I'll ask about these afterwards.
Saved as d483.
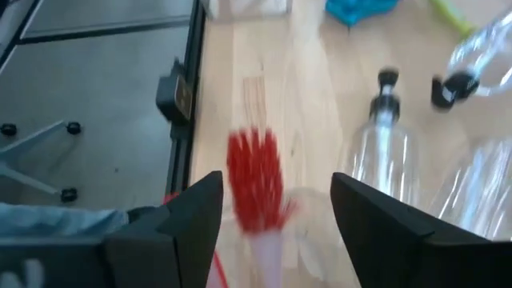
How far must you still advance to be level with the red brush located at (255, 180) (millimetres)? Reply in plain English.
Ignoring sideways offset, the red brush located at (255, 180) is ahead of the fingertips along the gripper's pointing direction by 30 mm.
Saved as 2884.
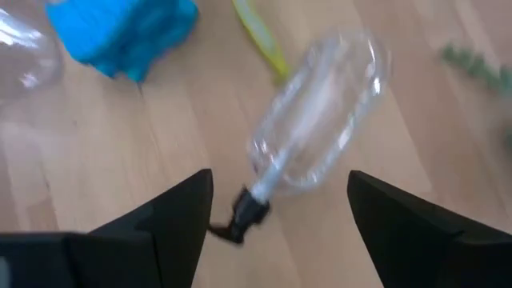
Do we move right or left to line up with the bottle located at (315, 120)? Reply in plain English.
To grasp the bottle located at (315, 120), the jaws have to slide right.
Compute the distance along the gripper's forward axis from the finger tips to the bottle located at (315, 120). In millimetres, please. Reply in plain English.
Projected onto the approach axis, the distance from the fingertips to the bottle located at (315, 120) comes to 99 mm.
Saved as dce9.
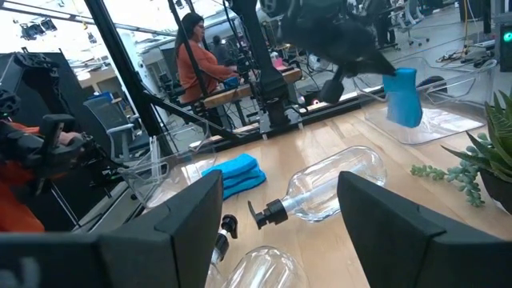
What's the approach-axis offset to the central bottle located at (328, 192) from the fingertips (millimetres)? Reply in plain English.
Moving straight along its axis, the tool tip reaches the level of the central bottle located at (328, 192) after 215 mm.
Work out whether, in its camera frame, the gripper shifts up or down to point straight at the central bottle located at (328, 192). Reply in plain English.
To aim directly at the central bottle located at (328, 192), the end effector must shift, in its own camera frame, down.
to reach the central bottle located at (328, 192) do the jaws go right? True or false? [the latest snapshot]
True.
